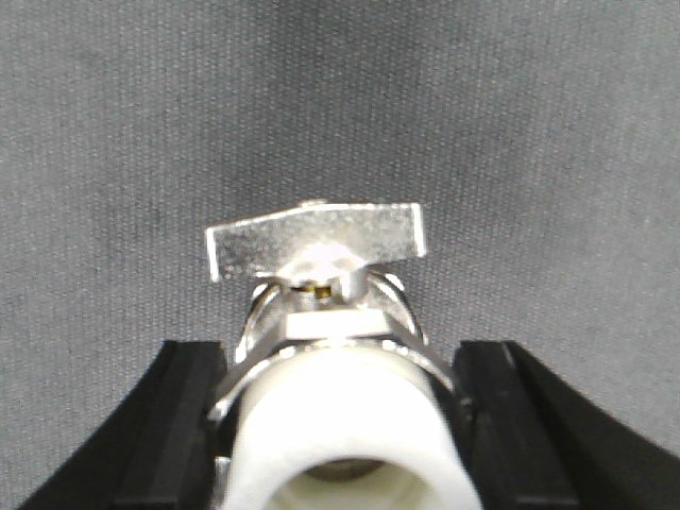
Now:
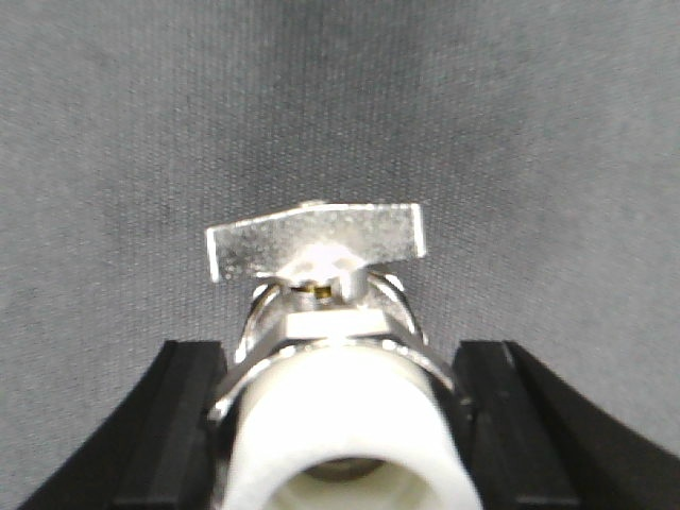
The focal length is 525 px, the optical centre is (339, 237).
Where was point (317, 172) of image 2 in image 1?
[313, 175]
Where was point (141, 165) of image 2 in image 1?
[131, 167]
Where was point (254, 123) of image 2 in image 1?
[248, 124]
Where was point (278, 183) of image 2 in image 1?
[273, 186]
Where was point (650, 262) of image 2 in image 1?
[658, 268]
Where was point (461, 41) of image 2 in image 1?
[462, 39]
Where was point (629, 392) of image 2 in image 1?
[636, 401]
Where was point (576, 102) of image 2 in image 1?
[581, 102]
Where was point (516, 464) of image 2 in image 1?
on the gripper
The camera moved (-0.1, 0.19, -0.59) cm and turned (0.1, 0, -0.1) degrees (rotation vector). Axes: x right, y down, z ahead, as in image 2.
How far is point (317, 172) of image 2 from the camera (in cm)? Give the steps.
Same point in image 1: (313, 175)
Lens distortion: small
With the camera's turn undone = (313, 175) rotated by (-0.1, 0, 0.1) degrees = (313, 176)
Shift in x = 313 - 317 = -4 px, too small to triangulate
Depth by eye ≈ 17.0 cm
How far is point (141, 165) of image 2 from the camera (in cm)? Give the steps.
Same point in image 1: (131, 167)
Lens distortion: small
With the camera's turn undone = (131, 167) rotated by (-0.1, 0, 0.1) degrees = (131, 168)
Shift in x = 131 - 141 = -10 px
Pixels from centre = 131 - 339 = -208 px
Depth = (focal length · move right - pixels from centre · move ahead) / shift = (525 · (-0.1) - (-208) · (-0.59)) / (-10) = (-52.5 - 122.72) / (-10) = -175.22 / (-10) = 17.5 cm
